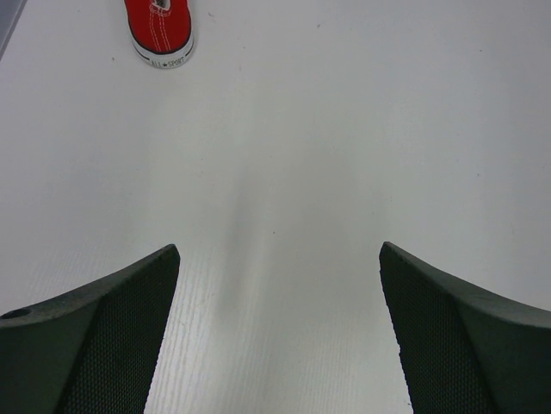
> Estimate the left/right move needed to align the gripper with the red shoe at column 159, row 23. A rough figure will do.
left by 4 inches
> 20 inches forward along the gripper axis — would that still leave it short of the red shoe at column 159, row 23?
no
